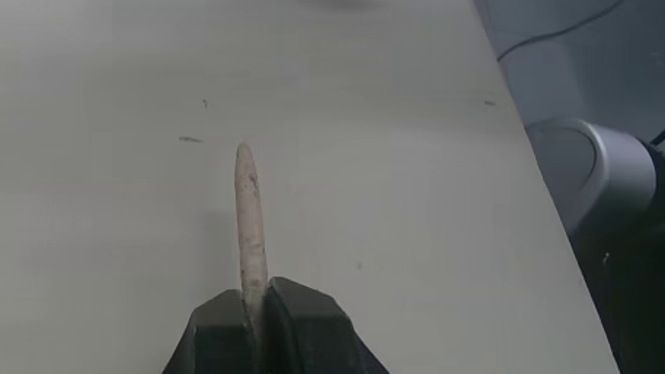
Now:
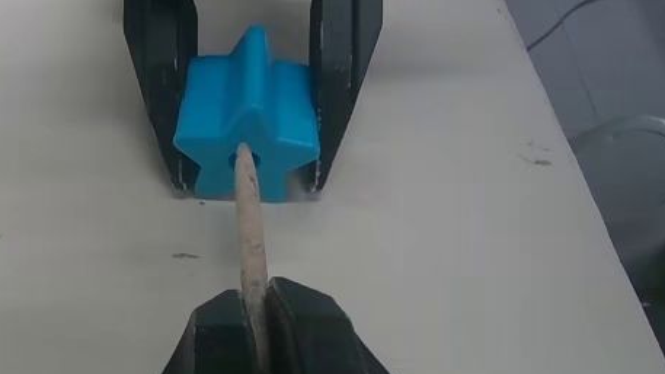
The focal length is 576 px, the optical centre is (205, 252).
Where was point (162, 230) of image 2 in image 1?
[170, 118]
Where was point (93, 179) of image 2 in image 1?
[109, 73]
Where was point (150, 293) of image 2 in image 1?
[160, 164]
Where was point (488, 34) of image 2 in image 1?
[452, 4]
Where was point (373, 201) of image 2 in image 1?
[351, 116]
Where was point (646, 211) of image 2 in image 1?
[565, 198]
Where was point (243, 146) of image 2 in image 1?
moved
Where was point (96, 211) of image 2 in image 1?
[112, 98]
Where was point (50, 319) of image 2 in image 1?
[71, 175]
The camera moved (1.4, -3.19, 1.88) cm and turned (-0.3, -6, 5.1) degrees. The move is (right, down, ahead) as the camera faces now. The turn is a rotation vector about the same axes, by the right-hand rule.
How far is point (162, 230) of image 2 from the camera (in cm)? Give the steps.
In image 1: (170, 118)
Lens distortion: small
With the camera's turn undone = (170, 118) rotated by (0.3, 6, -5.1) degrees = (218, 116)
Disparity in y = 116 − 230 = -114 px
Pixels from centre = 116 − 252 = -136 px
Depth = (focal length × move down − pixels from centre × move ahead) ÷ disparity = (576 × (-3.19) − (-136) × 1.88) ÷ (-114) = (-1837.44 − (-255.68)) ÷ (-114) = -1581.76 ÷ (-114) = 13.9 cm
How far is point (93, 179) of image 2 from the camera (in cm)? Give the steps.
In image 1: (109, 73)
Lens distortion: small
With the camera's turn undone = (109, 73) rotated by (0.3, 6, -5.1) degrees = (155, 79)
Disparity in y = 79 − 179 = -100 px
Pixels from centre = 79 − 252 = -173 px
Depth = (focal length × move down − pixels from centre × move ahead) ÷ disparity = (576 × (-3.19) − (-173) × 1.88) ÷ (-100) = (-1837.44 − (-325.24)) ÷ (-100) = -1512.2 ÷ (-100) = 15.1 cm
